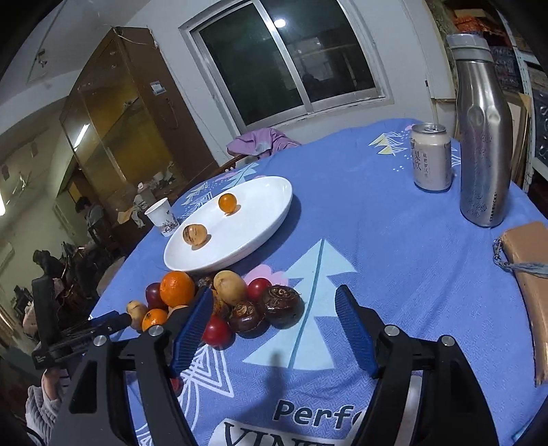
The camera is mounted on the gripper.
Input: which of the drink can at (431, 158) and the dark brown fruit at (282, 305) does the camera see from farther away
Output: Farther: the drink can
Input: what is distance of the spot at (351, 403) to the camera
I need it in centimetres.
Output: About 10.8 centimetres from the camera.
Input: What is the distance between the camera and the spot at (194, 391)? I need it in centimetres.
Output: 15.8 centimetres.
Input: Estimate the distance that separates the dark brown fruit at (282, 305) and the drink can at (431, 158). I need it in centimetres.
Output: 26.0 centimetres
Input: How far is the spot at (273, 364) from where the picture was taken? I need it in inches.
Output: Estimated at 6.4 inches.
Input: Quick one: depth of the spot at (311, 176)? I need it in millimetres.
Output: The spot at (311, 176) sits about 422 millimetres away.
